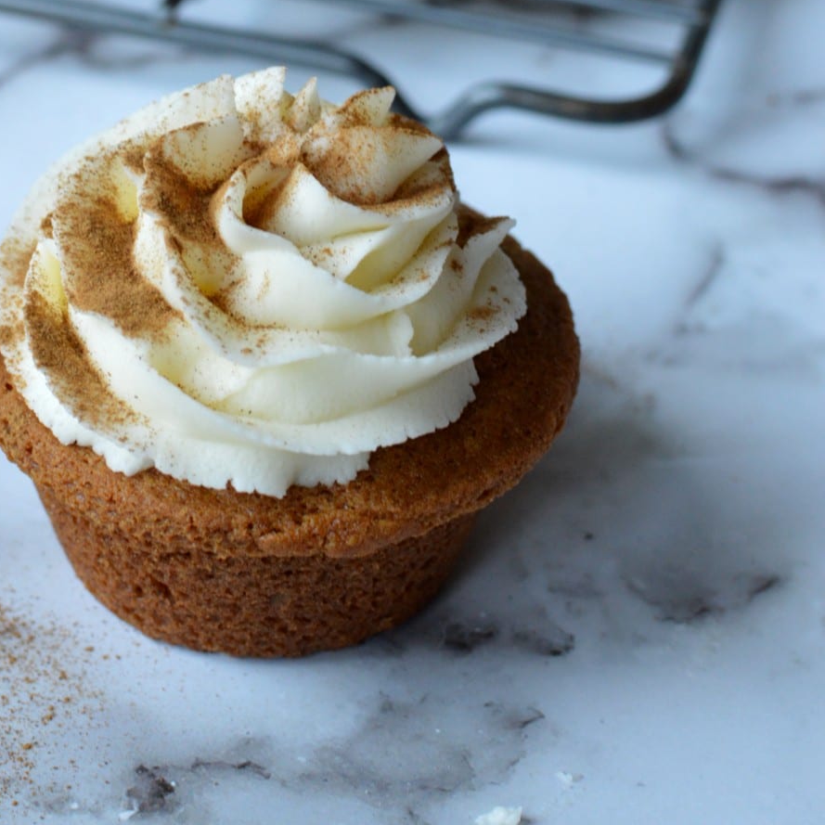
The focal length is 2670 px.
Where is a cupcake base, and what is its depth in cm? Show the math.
Pixel: (294, 533)
Edges: (67, 547), (543, 453)
Span in pixels = sqrt((543 - 67)**2 + (547 - 453)**2) = 485 px
Physical span ~ 5.8 cm
Distance from the camera = focal length * physical span / span in pixels = 2670 * 5.8 / 485 = 31.9 cm
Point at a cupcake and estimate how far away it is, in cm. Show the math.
Pixel: (267, 364)
Edges: (0, 252), (525, 470)
Span in pixels = sqrt((525 - 0)**2 + (470 - 252)**2) = 568 px
Physical span ~ 6.7 cm
Distance from the camera = focal length * physical span / span in pixels = 2670 * 6.7 / 568 = 31.5 cm
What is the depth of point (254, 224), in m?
0.316
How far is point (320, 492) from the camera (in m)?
0.310
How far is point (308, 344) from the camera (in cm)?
30.6
